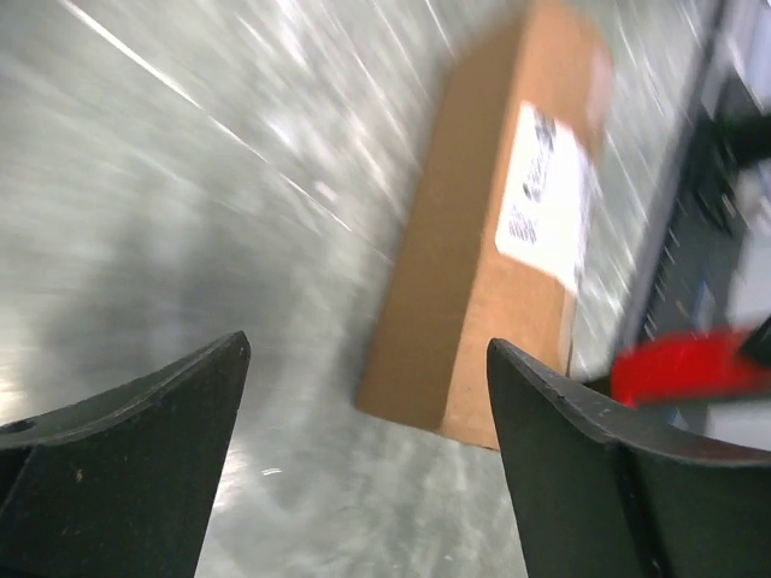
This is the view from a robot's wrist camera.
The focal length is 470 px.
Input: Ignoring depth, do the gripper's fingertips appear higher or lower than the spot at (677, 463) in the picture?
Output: Higher.
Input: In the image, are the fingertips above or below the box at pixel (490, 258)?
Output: Below.
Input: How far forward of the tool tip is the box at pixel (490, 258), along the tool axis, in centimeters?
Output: Around 6.2 cm.
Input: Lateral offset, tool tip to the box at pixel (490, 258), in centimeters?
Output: 5.2 cm right.
